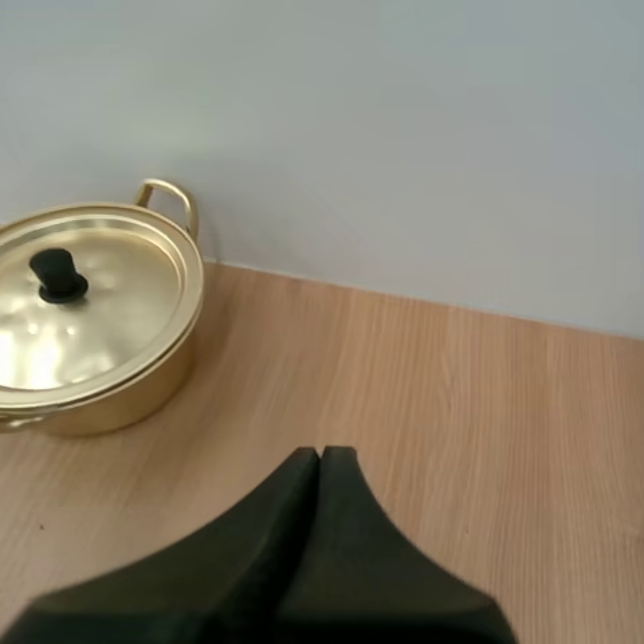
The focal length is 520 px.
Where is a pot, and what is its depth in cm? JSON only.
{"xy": [69, 315], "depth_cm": 31.5}
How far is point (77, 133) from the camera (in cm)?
37.4
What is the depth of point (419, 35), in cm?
28.0
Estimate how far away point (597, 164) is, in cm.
32.0
